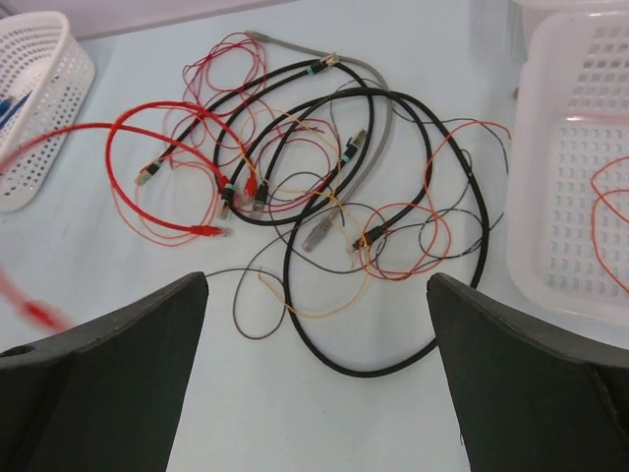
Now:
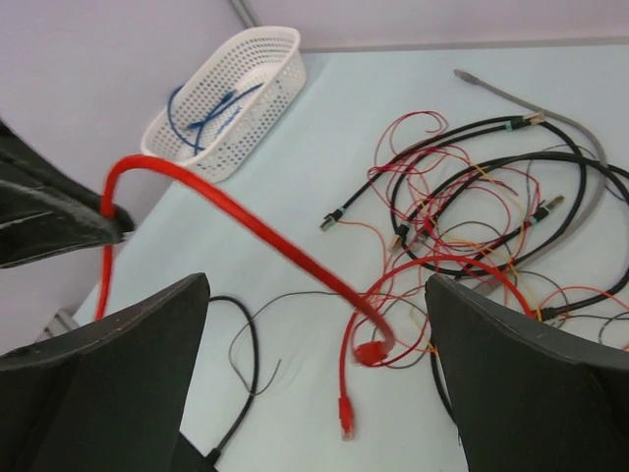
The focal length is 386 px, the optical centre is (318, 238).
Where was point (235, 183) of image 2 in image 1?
[43, 203]
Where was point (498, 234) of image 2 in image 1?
[320, 178]
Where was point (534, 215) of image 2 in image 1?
[345, 153]
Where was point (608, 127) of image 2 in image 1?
[384, 59]
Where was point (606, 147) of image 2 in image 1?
[386, 77]
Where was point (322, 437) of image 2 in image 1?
[211, 428]
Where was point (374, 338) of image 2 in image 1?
[234, 313]
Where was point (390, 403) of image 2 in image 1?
[265, 368]
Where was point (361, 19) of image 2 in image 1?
out of view
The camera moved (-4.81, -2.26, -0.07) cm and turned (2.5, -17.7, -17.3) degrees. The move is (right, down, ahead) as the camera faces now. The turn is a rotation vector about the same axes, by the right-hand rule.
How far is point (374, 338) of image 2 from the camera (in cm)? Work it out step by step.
Match in image 1: (234, 313)
Lens distortion: small
Corrected for the turn = (234, 313) rotated by (-2.5, 17.7, 17.3) degrees = (332, 318)
Parallax in x = 332 - 374 = -42 px
Pixels from centre = 332 - 318 = 14 px
Depth = (focal length * move right - pixels from centre * move ahead) / parallax = (386 * (-4.81) - 14 * (-0.07)) / (-42) = (-1856.66 - (-0.98)) / (-42) = -1855.68 / (-42) = 44.2 cm
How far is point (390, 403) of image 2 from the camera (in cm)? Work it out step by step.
Match in image 1: (265, 368)
Lens distortion: small
Corrected for the turn = (265, 368) rotated by (-2.5, 17.7, 17.3) degrees = (344, 382)
Parallax in x = 344 - 390 = -46 px
Pixels from centre = 344 - 318 = 26 px
Depth = (focal length * move right - pixels from centre * move ahead) / parallax = (386 * (-4.81) - 26 * (-0.07)) / (-46) = (-1856.66 - (-1.82)) / (-46) = -1854.84 / (-46) = 40.3 cm
